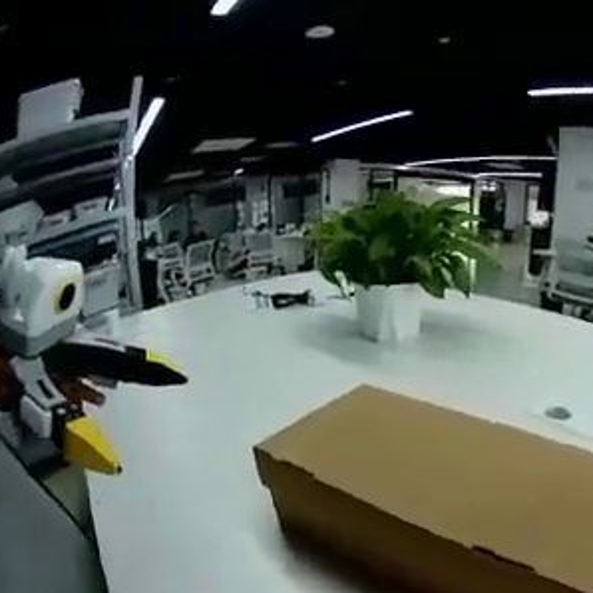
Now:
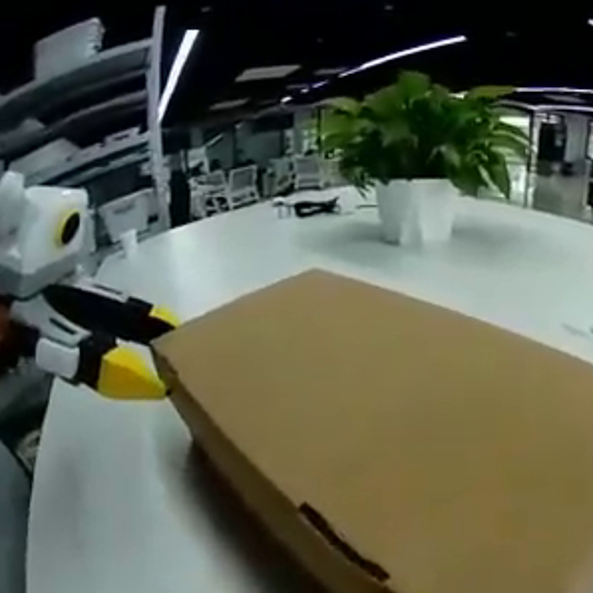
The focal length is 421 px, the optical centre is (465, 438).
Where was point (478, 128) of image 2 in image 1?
[443, 237]
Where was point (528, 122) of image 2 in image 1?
[469, 191]
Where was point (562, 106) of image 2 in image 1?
[501, 173]
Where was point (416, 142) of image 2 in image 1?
[394, 254]
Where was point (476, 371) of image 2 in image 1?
[488, 460]
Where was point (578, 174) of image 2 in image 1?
[518, 241]
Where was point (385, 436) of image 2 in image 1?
[450, 501]
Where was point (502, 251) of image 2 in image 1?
[465, 345]
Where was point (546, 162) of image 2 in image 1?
[486, 230]
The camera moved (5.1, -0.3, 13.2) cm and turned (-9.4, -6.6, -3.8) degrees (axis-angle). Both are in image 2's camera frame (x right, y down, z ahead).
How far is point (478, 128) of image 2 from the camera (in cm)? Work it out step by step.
Match in image 1: (443, 237)
Lens distortion: too large to triangulate
Estimated depth ≈ 56.9 cm
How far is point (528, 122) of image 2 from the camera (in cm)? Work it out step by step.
Match in image 1: (469, 191)
Lens distortion: too large to triangulate
Estimated depth ≈ 498.8 cm
